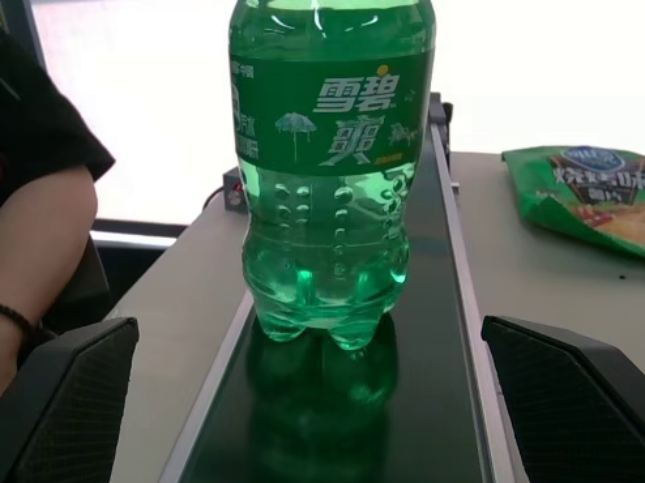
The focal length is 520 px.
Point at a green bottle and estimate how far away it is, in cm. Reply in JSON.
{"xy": [332, 46], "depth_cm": 13.6}
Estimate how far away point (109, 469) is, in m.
0.09
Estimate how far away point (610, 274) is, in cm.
35.7
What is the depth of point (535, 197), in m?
0.41
